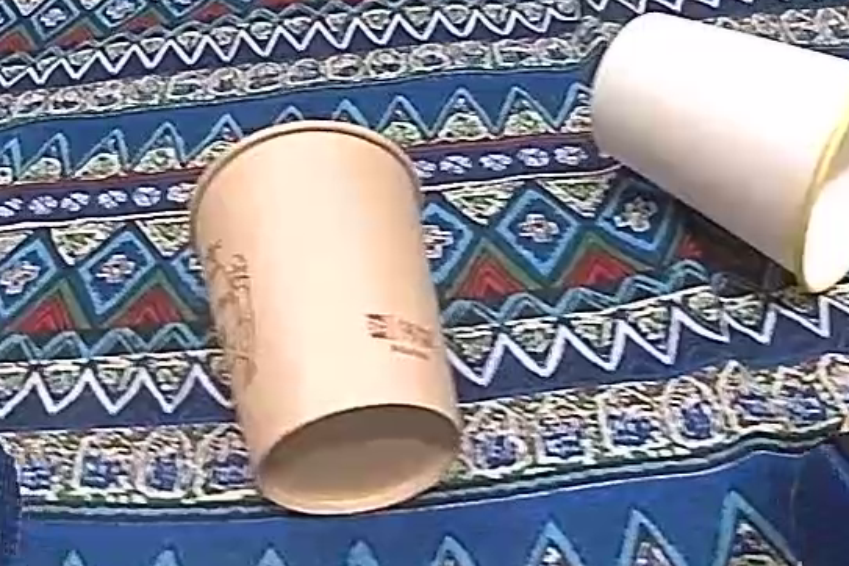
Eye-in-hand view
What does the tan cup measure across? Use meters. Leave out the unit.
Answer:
0.057
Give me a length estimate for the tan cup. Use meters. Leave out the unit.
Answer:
0.104
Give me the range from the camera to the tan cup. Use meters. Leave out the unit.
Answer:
0.223
